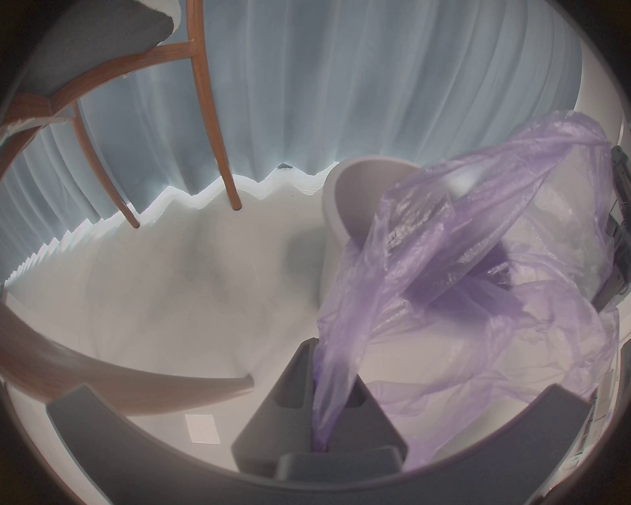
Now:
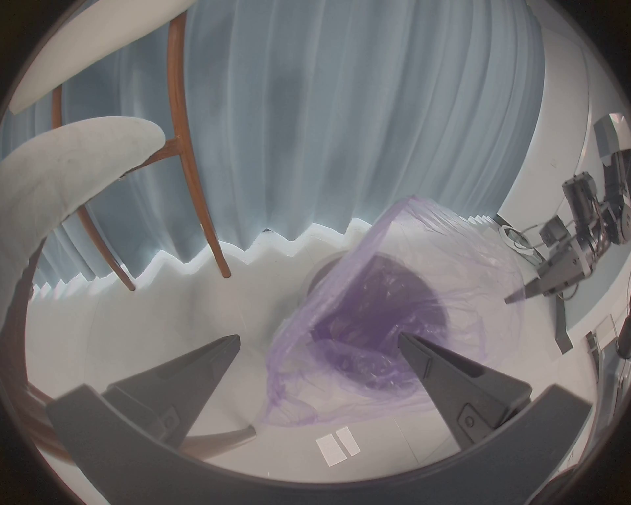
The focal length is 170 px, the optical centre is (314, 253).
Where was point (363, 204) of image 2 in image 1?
[393, 144]
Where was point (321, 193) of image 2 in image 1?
[346, 126]
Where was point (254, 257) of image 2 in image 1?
[269, 192]
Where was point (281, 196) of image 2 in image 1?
[302, 122]
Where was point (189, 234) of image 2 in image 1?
[198, 162]
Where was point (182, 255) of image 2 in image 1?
[190, 186]
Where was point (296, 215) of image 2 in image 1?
[318, 144]
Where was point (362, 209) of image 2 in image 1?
[392, 149]
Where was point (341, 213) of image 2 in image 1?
[368, 150]
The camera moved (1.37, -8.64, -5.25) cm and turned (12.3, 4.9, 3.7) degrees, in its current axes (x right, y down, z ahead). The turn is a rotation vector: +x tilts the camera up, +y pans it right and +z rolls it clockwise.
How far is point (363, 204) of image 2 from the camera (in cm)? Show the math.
In image 1: (393, 144)
Lens distortion: too large to triangulate
Depth ≈ 73.7 cm
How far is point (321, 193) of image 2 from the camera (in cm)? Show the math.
In image 1: (346, 126)
Lens distortion: too large to triangulate
Depth ≈ 61.0 cm
